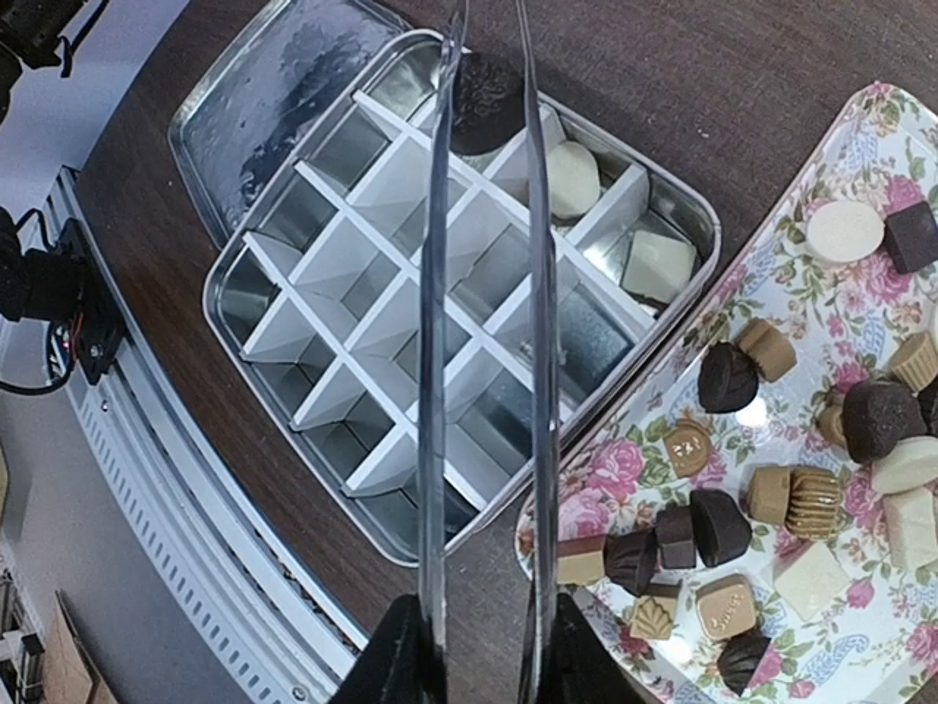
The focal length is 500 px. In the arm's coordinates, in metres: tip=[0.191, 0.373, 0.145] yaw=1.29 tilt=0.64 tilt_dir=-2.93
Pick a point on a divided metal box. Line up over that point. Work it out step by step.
Divided metal box: pixel (386, 477)
Spot straight below the gripper: (580, 508)
Gap right in the image ~ -0.080 m
Gap up in the image ~ 0.017 m
Image right, in the arm's axes = (cos(yaw), sin(yaw)) = (cos(1.29), sin(1.29)) = (0.277, 0.961)
Image up, in the arm's axes = (-sin(yaw), cos(yaw)) = (-0.961, 0.277)
Move = gap right * image right + gap up * image up = -0.080 * (0.277, 0.961) + 0.017 * (-0.961, 0.277) = (-0.038, -0.072) m
Target = tip + move = (0.191, 0.373) + (-0.038, -0.072) = (0.153, 0.301) m
Distance to move = sqrt((-0.038)**2 + (-0.072)**2) = 0.081 m
Lined up to begin with (within 0.02 m)? 0.081 >= 0.02, so no
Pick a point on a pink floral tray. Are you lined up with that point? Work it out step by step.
Pink floral tray: pixel (875, 115)
Spot straight below the gripper: (580, 508)
Gap right in the image ~ 0.170 m
Gap up in the image ~ 0.177 m
Image right, in the arm's axes = (cos(yaw), sin(yaw)) = (cos(1.29), sin(1.29)) = (0.277, 0.961)
Image up, in the arm's axes = (-sin(yaw), cos(yaw)) = (-0.961, 0.277)
Move = gap right * image right + gap up * image up = 0.170 * (0.277, 0.961) + 0.177 * (-0.961, 0.277) = (-0.123, 0.212) m
Target = tip + move = (0.191, 0.373) + (-0.123, 0.212) = (0.068, 0.585) m
Distance to move = sqrt((-0.123)**2 + 0.212**2) = 0.245 m
Lined up (within 0.02 m)? 0.245 >= 0.02, so no
